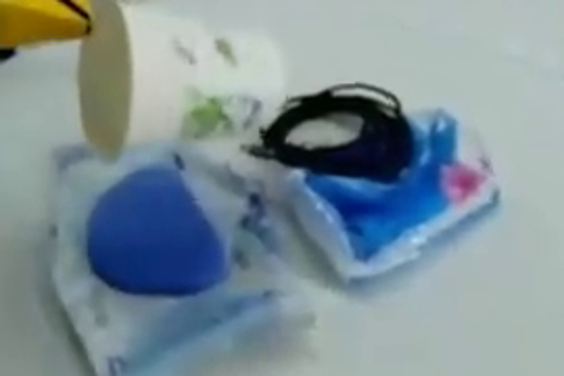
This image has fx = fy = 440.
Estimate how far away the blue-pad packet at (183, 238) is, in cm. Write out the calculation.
Real size ~ 13.4 cm
Edge pixels: (59, 296), (266, 201)
Size in the image = sqrt((266 - 59)**2 + (296 - 201)**2) = 228 px
Depth = focal length * real size / size in the image = 440 * 13.4 / 228 = 25.9 cm
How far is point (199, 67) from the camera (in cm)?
16.6
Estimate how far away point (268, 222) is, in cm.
25.7
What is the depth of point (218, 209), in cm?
27.3
